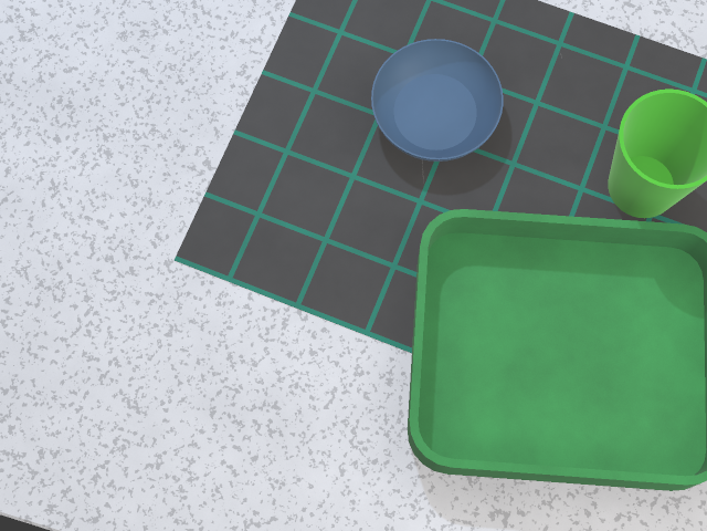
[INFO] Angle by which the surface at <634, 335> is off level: 0 degrees
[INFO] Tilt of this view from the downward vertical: 17 degrees
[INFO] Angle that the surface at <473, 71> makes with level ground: 50 degrees
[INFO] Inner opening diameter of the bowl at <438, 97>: 10.3 cm
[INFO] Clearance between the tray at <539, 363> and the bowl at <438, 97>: 4.7 cm
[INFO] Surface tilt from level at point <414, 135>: 1 degree
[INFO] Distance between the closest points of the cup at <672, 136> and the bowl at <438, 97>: 9.4 cm
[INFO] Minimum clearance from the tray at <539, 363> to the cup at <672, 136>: 1.3 cm
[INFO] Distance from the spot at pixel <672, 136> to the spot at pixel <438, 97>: 19.1 cm
